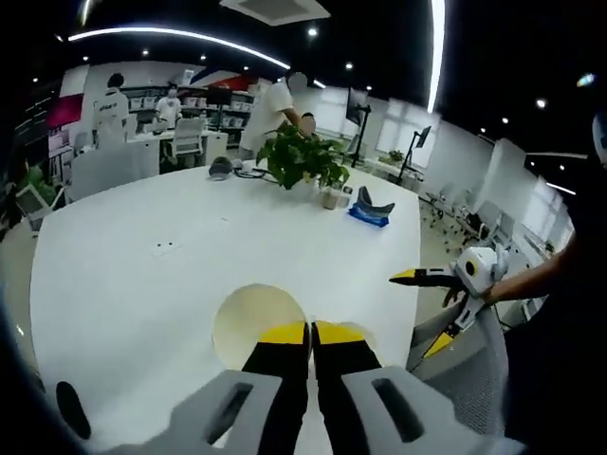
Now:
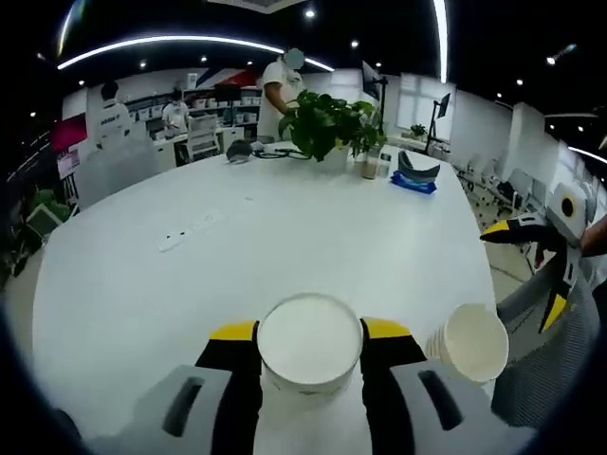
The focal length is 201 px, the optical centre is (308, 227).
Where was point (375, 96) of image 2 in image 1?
[357, 122]
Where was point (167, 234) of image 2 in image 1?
[158, 242]
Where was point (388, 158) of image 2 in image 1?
[350, 192]
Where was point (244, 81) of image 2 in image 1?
[236, 86]
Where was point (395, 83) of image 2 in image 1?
[382, 108]
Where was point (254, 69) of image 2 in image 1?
[249, 75]
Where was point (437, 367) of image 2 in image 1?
on the gripper
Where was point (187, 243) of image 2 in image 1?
[174, 252]
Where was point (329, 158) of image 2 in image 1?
[296, 188]
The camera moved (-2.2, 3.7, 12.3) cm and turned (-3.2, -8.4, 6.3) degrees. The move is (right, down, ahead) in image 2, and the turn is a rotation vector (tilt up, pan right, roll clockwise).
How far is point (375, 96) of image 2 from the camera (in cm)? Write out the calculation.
Match in image 1: (357, 122)
Lens distortion: too large to triangulate
Depth by eye: about 178.3 cm
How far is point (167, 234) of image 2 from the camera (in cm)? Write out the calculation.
Match in image 1: (158, 242)
Lens distortion: too large to triangulate
Depth by eye: about 35.3 cm
